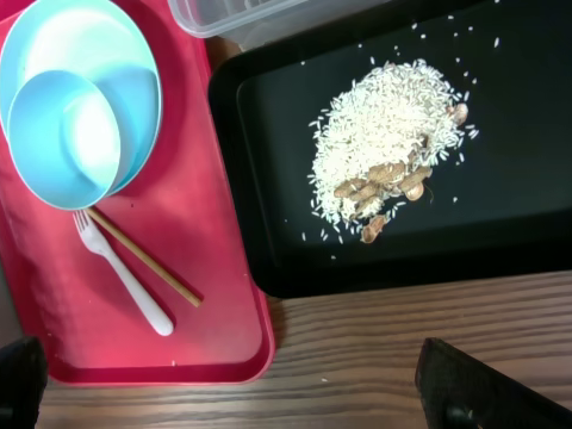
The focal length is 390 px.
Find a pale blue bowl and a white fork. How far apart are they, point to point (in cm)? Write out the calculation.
Pale blue bowl: pixel (63, 135), depth: about 38.1 cm
White fork: pixel (93, 237), depth: about 39.3 cm
Gap in the image plane: about 10.5 cm
Depth gap = 39.3 - 38.1 = 1.2 cm
Distance = sqrt(gap in the image plane^2 + depth gap^2) = sqrt(10.5^2 + 1.2^2) = 10.6 cm
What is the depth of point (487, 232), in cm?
27.7
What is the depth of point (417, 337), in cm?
31.2
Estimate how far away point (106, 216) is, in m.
0.39
